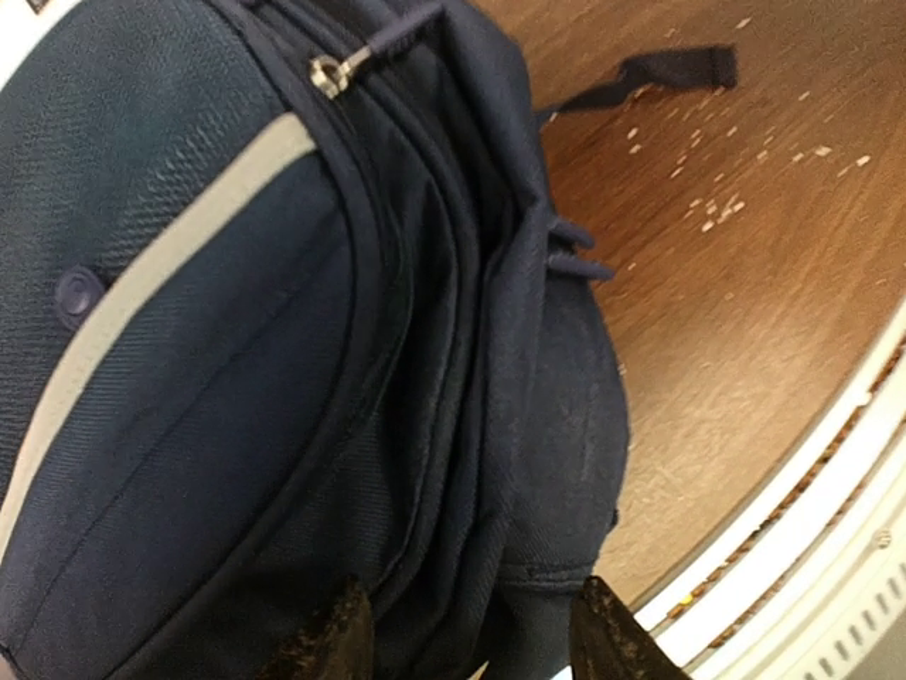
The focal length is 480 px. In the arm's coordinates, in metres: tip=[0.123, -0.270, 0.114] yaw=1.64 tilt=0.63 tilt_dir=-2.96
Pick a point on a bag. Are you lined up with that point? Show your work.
Bag: pixel (306, 353)
Going straight down, the gripper lands at: (489, 526)
Gap right in the picture ~ -0.034 m
Gap up in the picture ~ 0.053 m
Picture right, in the arm's axes = (cos(yaw), sin(yaw)) = (cos(1.64), sin(1.64)) = (-0.069, 0.998)
Picture up, in the arm's axes = (-sin(yaw), cos(yaw)) = (-0.998, -0.069)
Move = gap right * picture right + gap up * picture up = -0.034 * (-0.069, 0.998) + 0.053 * (-0.998, -0.069) = (-0.051, -0.038) m
Goal = tip + move = (0.123, -0.270) + (-0.051, -0.038) = (0.072, -0.308) m
Length of the move = sqrt((-0.051)**2 + (-0.038)**2) = 0.064 m
Lined up (within 0.02 m)? 0.064 >= 0.02, so no
